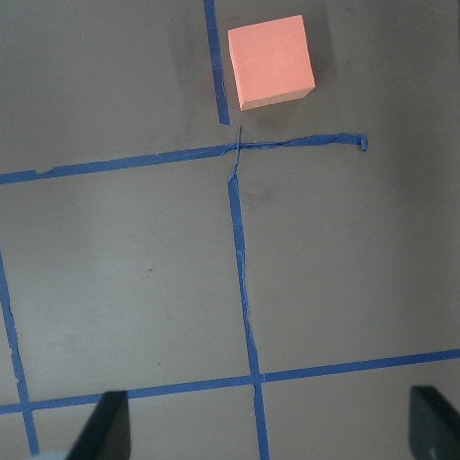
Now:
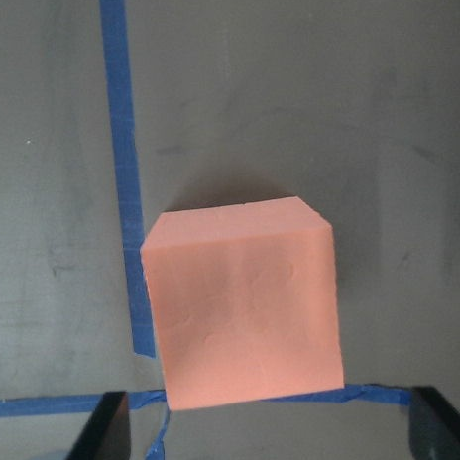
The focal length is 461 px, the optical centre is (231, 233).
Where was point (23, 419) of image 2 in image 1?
[166, 165]
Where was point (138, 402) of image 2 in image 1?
[223, 150]
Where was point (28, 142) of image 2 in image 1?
[168, 21]
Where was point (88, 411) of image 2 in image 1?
[198, 157]
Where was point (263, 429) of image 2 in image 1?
[287, 164]
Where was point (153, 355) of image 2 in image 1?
[229, 124]
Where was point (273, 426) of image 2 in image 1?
[292, 162]
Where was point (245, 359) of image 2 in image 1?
[272, 75]
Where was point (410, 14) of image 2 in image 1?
out of view
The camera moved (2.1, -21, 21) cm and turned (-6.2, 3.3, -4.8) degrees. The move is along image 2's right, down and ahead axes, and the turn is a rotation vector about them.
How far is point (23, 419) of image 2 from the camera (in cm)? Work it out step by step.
Same point in image 1: (166, 165)
Lens distortion: small
Without the rotation = (166, 165) rotated by (6.2, -3.3, 4.8) degrees = (145, 106)
Disparity in y = 106 − 419 = -313 px
Pixels from centre = 106 − 233 = -127 px
Depth = (focal length × move down − pixels from centre × move ahead) ÷ disparity = (461 × (-21) − (-127) × 21) ÷ (-313) = (-9681 − (-2667)) ÷ (-313) = -7014 ÷ (-313) = 22.4 cm
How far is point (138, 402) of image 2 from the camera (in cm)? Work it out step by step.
Same point in image 1: (223, 150)
Lens distortion: small
Without the rotation = (223, 150) rotated by (6.2, -3.3, 4.8) degrees = (205, 96)
Disparity in y = 96 − 402 = -306 px
Pixels from centre = 96 − 233 = -137 px
Depth = (focal length × move down − pixels from centre × move ahead) ÷ disparity = (461 × (-21) − (-137) × 21) ÷ (-306) = (-9681 − (-2877)) ÷ (-306) = -6804 ÷ (-306) = 22.2 cm
